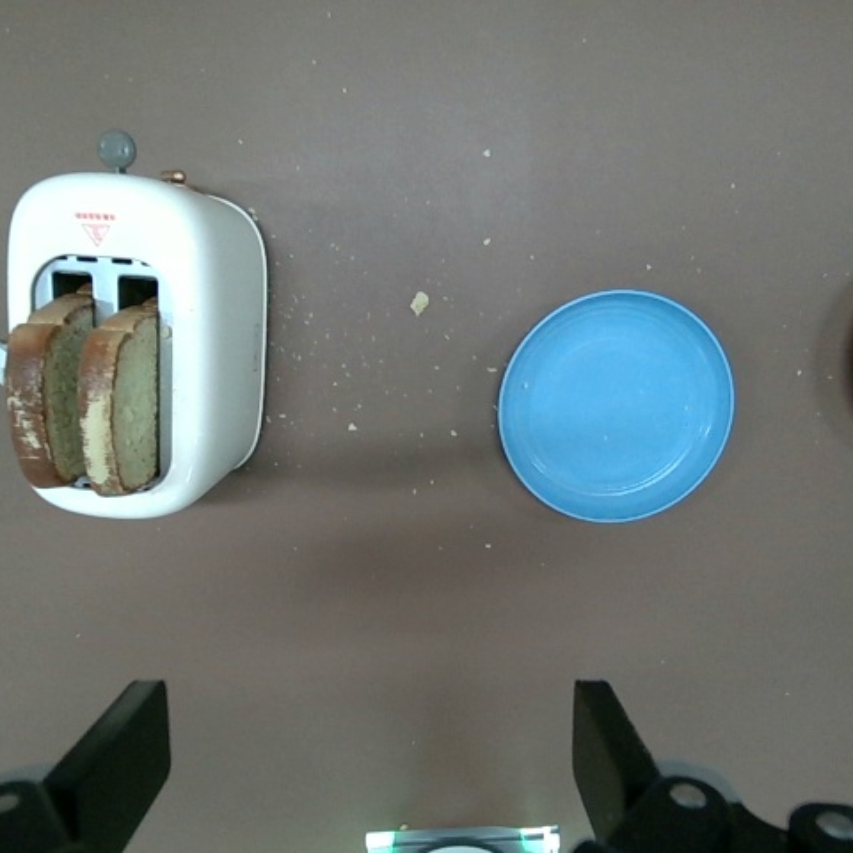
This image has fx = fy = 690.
My fingers vs the bread at (119,350): how far apart, left to right? -> 15.2 centimetres left
I want to point straight at the bread at (119,350). In my camera view, up or down? -> up
what's the forward distance to the bread at (119,350) from the fingertips along the tool axis -> 22.0 centimetres
